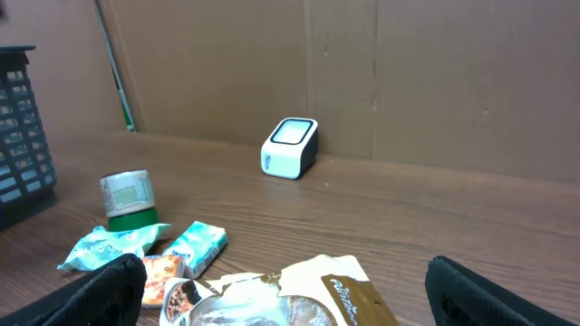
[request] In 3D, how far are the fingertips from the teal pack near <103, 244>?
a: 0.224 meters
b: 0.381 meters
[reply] b: 0.381 meters
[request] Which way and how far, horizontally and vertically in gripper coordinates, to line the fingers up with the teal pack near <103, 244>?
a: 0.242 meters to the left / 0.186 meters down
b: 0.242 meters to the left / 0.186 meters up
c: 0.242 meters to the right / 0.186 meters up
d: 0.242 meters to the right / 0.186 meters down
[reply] a: 0.242 meters to the left / 0.186 meters down
